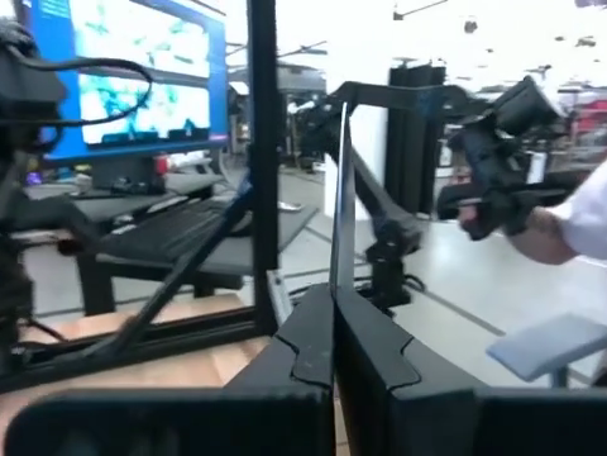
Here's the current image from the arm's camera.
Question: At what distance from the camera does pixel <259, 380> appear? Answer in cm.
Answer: ~6.0 cm

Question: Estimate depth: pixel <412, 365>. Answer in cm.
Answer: ~6.5 cm

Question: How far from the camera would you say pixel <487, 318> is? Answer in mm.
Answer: ~2499 mm

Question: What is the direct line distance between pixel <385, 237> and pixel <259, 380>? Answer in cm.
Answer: ~66.3 cm

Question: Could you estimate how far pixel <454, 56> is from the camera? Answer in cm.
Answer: ~515.2 cm

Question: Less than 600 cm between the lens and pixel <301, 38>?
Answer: Yep

